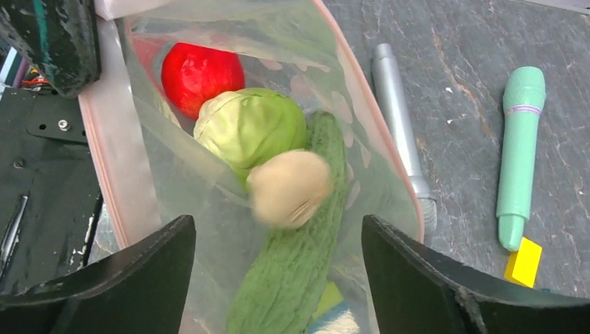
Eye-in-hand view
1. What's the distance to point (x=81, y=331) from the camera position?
5.9 cm
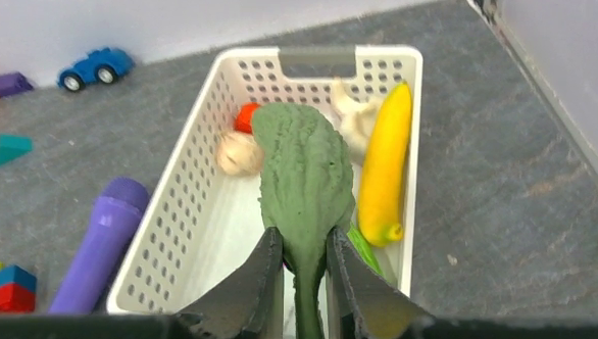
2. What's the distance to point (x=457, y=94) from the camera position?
49.0 cm
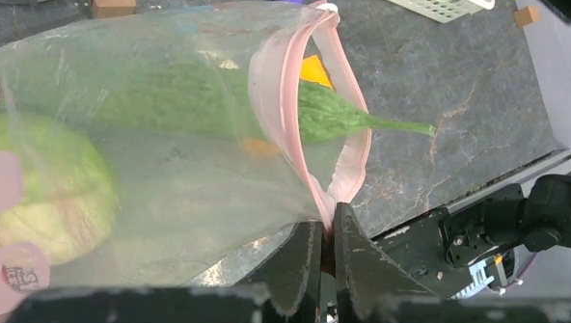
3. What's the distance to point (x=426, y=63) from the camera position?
57.4 cm
